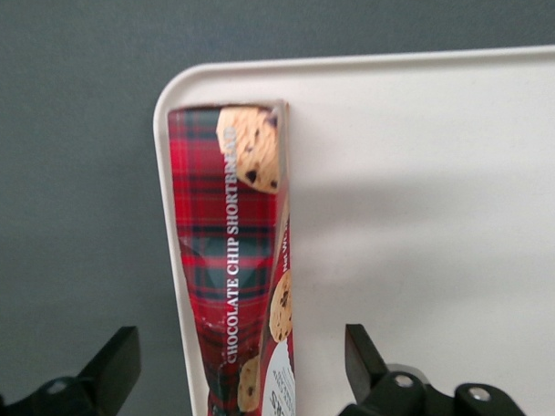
<question>Give the depth of the tartan box at 231,254 relative to the camera. Measure in inches. Answer in JSON.</question>
<answer>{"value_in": 5.4}</answer>
<question>Quick one: gripper-relative move to the cream tray at 426,217, all three components? Measure in inches. Answer in JSON. Positive means right and up and forward.</question>
<answer>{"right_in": 4.3, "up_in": 1.6, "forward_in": 2.3}</answer>
<question>Relative to the gripper's current aim, how far over and up or down is the tartan box at 231,254? Measure in inches. Answer in JSON. Use signs: + is right and up.</question>
<answer>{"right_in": 0.0, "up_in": 1.6}</answer>
